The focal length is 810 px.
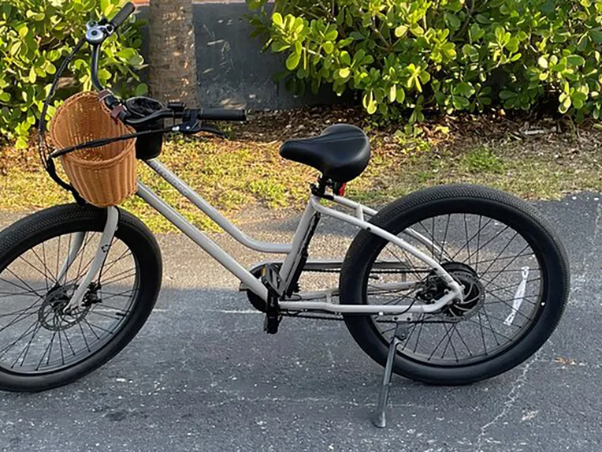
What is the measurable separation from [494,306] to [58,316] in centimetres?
197

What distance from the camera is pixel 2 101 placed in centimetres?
522

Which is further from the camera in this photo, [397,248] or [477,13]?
[477,13]

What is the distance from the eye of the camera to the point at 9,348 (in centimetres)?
346

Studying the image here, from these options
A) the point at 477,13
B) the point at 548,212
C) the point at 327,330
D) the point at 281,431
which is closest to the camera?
the point at 281,431

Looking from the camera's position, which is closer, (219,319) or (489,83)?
(219,319)

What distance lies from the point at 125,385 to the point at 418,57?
3206mm

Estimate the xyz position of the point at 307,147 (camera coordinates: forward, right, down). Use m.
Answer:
(2.84, 0.02, -0.27)

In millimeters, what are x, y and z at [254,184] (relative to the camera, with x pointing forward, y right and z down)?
(5140, -298, -265)

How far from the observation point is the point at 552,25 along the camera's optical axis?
5343mm

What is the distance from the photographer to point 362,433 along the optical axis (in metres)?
2.98

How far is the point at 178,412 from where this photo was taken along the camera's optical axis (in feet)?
10.1

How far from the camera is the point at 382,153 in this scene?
560 cm

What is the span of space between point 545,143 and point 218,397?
11.4 ft

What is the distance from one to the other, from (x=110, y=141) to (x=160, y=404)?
1.10 m

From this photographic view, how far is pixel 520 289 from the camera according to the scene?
12.1 ft

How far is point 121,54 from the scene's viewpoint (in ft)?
16.9

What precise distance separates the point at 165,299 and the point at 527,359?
169 cm

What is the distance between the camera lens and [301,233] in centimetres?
305

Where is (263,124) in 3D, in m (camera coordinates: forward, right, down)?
(6.21, -0.29, -0.78)

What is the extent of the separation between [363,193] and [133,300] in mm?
2101

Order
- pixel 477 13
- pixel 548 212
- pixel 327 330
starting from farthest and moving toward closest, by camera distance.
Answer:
pixel 477 13 > pixel 548 212 > pixel 327 330

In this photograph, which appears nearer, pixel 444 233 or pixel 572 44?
pixel 444 233
